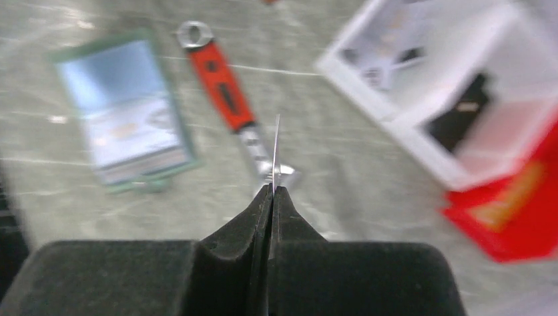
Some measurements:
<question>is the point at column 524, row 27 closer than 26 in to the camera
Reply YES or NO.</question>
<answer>YES</answer>
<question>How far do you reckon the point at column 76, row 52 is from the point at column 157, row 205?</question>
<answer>7.2 in</answer>
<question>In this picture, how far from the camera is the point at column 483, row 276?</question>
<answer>16.5 in</answer>
